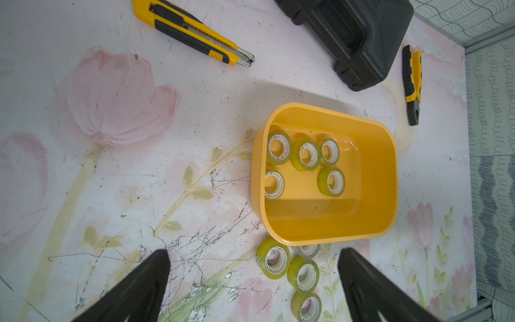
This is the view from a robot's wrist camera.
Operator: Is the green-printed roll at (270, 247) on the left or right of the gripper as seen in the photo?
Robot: right
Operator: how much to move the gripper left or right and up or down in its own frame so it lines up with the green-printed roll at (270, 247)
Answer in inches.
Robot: right 0.9 in, then down 5.2 in
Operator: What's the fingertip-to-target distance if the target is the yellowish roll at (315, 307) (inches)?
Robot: approx. 10.2 in
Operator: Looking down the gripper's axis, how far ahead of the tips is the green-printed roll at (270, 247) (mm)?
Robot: approx. 110 mm
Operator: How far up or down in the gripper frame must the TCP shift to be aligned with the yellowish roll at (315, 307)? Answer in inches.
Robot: down 9.0 in
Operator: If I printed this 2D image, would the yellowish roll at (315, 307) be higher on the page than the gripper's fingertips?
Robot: no
